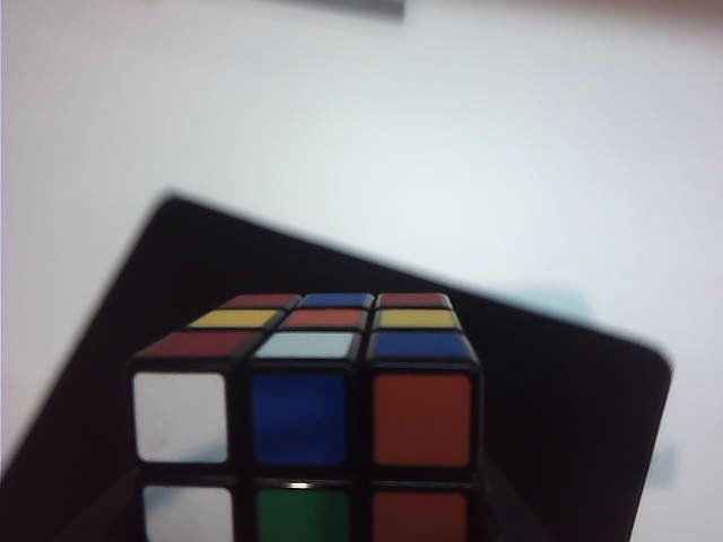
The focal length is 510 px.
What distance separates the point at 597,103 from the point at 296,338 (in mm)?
340

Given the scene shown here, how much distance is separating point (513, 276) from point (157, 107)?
1.060 feet

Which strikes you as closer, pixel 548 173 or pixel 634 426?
pixel 634 426

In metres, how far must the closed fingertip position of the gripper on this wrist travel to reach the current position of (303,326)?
0.027

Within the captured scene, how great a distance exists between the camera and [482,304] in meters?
0.323

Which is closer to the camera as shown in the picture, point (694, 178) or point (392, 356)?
point (392, 356)

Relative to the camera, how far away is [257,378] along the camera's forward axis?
8.2 centimetres

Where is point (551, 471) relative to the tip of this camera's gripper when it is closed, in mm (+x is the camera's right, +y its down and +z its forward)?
(110, 74, 189)

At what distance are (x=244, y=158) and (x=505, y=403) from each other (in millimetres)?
261

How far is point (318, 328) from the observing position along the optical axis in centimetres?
10.2

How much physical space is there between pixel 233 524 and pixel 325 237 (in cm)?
28.5

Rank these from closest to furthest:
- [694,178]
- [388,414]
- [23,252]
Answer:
[388,414] → [694,178] → [23,252]

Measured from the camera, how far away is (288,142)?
15.65 inches

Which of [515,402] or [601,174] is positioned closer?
[515,402]

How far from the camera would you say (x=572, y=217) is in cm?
33.4

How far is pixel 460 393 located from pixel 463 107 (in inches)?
13.10

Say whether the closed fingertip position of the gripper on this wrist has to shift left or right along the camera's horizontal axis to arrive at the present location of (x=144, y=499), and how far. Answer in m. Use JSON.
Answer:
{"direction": "left", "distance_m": 0.028}

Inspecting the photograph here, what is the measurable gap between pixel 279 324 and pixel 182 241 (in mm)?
303

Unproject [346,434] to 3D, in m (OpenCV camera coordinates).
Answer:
(-0.004, 0.027, 0.083)

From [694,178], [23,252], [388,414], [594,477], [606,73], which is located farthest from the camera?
[23,252]

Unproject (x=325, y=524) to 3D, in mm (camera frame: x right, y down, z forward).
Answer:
(-7, 42, 85)

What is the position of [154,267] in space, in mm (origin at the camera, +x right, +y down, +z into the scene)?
(-157, -2, 379)

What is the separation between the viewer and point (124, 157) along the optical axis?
0.424 metres

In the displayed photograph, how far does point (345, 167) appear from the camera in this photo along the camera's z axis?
380mm

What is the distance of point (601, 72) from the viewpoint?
366 mm

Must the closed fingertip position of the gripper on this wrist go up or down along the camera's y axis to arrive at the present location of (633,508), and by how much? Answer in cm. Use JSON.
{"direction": "down", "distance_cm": 8.9}

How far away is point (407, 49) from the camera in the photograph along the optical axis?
16.03 inches
